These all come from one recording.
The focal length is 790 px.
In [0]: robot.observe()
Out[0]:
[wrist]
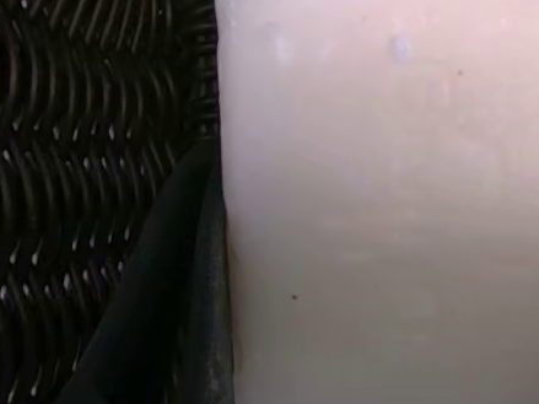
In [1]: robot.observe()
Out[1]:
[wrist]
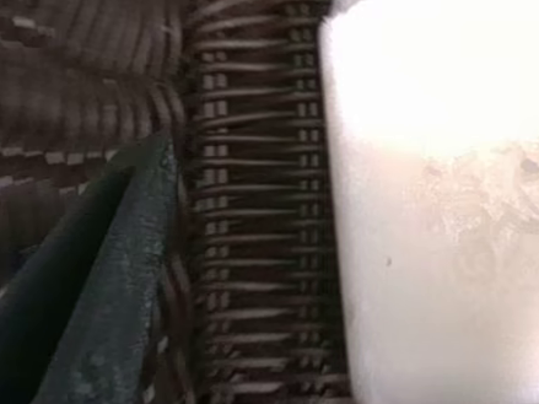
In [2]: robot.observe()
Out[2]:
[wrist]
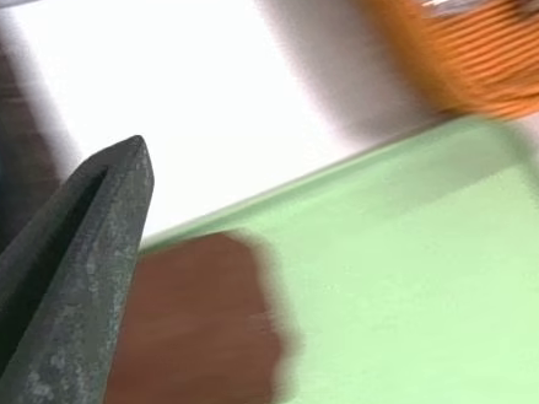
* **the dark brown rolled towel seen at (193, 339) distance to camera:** 14.5 inches
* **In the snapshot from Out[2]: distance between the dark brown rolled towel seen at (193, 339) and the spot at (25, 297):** 11.0 inches
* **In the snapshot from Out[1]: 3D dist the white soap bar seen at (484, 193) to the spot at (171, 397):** 3.4 inches
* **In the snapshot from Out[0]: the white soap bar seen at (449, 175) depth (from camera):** 4.1 inches
